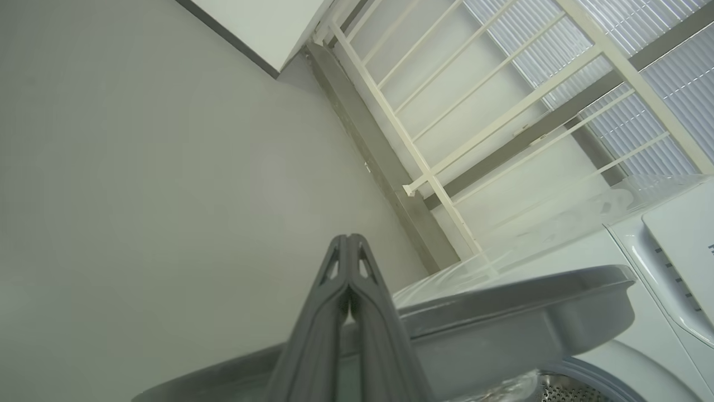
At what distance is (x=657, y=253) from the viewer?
24.6cm

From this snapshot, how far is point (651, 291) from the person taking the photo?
0.249m

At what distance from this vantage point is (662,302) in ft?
0.806
